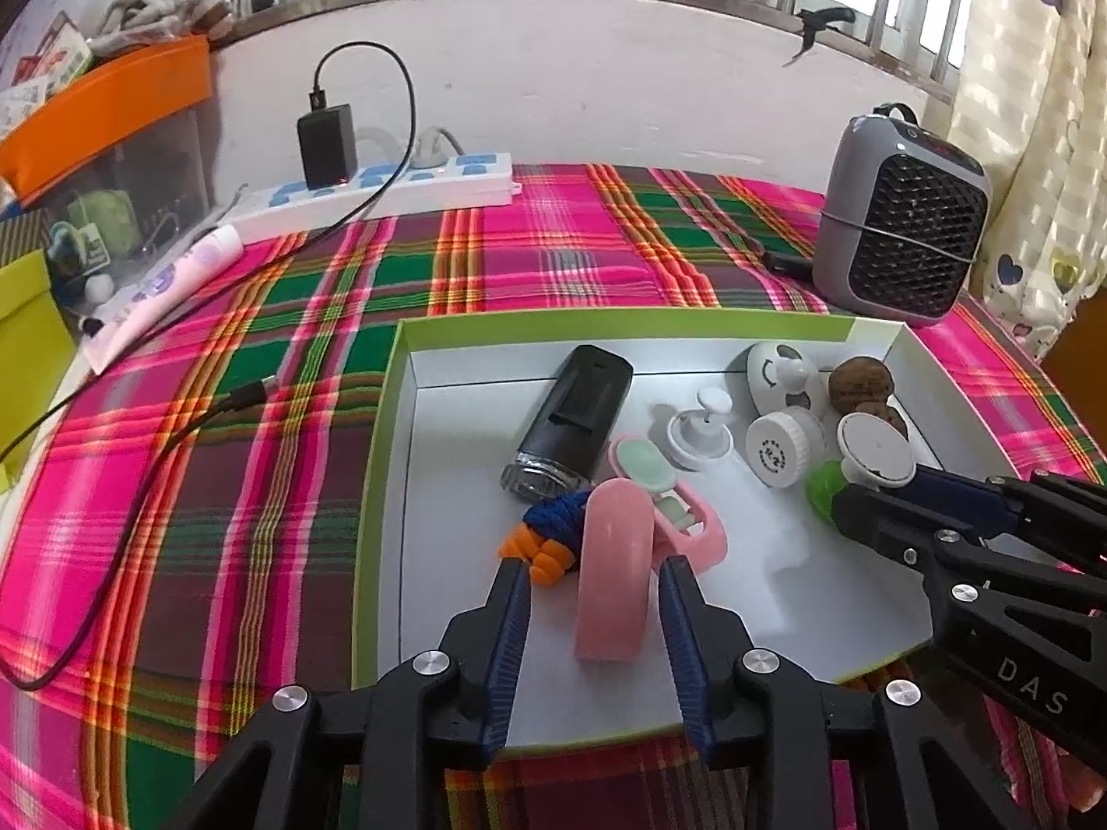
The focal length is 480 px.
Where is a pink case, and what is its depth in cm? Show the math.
Position in the image: (613, 602)
Edge pixels: (579, 567), (650, 572)
Span in the image = √((650 - 579)² + (572 - 567)²) = 71 px
True span ≈ 1.8 cm
Distance from the camera = focal length × true span / span in the image = 480 × 1.8 / 71 = 12.2 cm
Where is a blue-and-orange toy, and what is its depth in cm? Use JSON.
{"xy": [547, 539], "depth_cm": 13.6}
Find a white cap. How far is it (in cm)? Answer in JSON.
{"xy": [777, 448], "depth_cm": 16.0}
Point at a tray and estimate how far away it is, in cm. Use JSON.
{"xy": [465, 381], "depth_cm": 18.9}
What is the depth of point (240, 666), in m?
0.11
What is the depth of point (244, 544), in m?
0.14
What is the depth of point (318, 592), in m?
0.13
